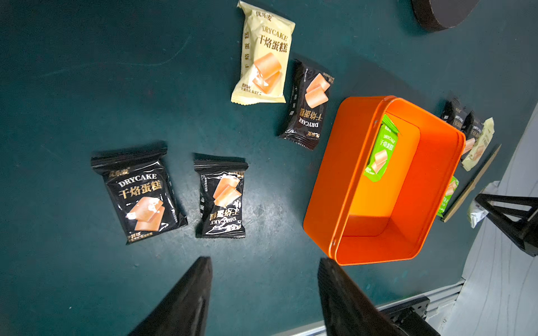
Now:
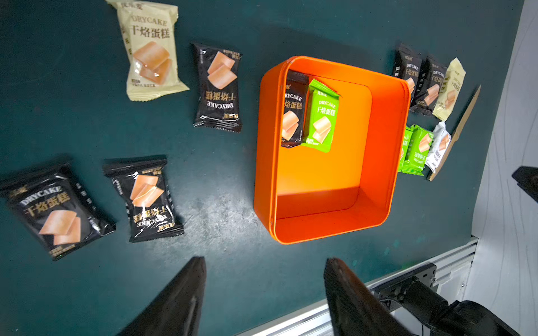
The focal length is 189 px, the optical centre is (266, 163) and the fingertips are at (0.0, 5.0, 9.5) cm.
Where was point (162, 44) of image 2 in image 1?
[278, 57]
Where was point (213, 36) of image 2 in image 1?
[312, 56]
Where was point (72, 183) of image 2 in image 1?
[165, 173]
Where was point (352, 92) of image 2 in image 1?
[408, 131]
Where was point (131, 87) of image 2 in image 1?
[239, 90]
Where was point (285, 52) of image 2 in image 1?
[365, 83]
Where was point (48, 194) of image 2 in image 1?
[144, 180]
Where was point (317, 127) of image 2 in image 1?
[376, 158]
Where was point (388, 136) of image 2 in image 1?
[432, 179]
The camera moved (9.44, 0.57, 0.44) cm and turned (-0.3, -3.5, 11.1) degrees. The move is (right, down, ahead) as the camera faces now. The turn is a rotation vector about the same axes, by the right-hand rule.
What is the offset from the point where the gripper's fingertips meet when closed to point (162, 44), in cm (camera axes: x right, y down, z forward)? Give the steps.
Same point in image 1: (278, 57)
Lens distortion: small
With the camera's turn undone = (278, 57) rotated by (0.3, 3.5, -11.1) degrees = (269, 54)
Disparity in x = 269 - 162 = 107 px
Pixels from centre = 269 - 266 = 3 px
Depth = (focal length × move right - pixels from centre × move ahead) / disparity = (189 × 9.44 - 3 × 0.44) / 107 = (1784.16 - 1.32) / 107 = 1782.84 / 107 = 16.7 cm
Right of the camera ≈ -9.2 cm
Down from the camera ≈ -10.0 cm
Offset = (right, down, depth) - fingertips = (-9.2, -10.0, 16.7) - (0.0, 5.0, 9.5) = (-9.2, -15.0, 7.2) cm
Between the fingers? no
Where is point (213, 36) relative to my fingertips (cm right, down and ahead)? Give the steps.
Same point in image 1: (312, 56)
Lens distortion: small
With the camera's turn undone = (312, 56) rotated by (0.3, 3.5, -11.1) degrees = (302, 45)
Disparity in x = 302 - 213 = 89 px
Pixels from centre = 302 - 266 = 36 px
Depth = (focal length × move right - pixels from centre × move ahead) / disparity = (189 × 9.44 - 36 × 0.44) / 89 = (1784.16 - 15.84) / 89 = 1768.32 / 89 = 19.9 cm
Right of the camera ≈ -5.6 cm
Down from the camera ≈ -12.7 cm
Offset = (right, down, depth) - fingertips = (-5.6, -12.7, 19.9) - (0.0, 5.0, 9.5) = (-5.6, -17.7, 10.4) cm
Between the fingers? no
